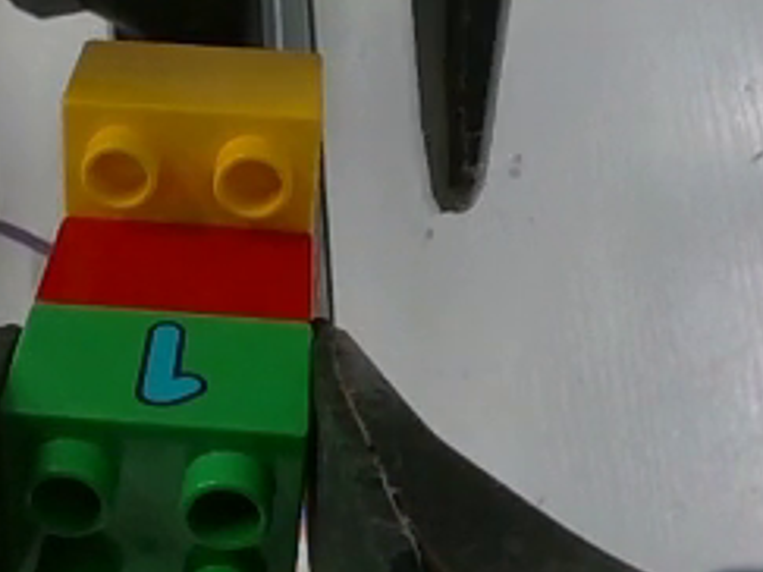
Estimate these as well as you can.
- If you slide a sheet of paper up over the printed photo from its bottom edge, which of the yellow block located at column 177, row 133 or the green block located at column 158, row 425 gets hidden first?
- The green block.
- The green block located at column 158, row 425 never gets reached by a sideways scan starting at the image centre if the scan goes which way, left or right?
- Right.
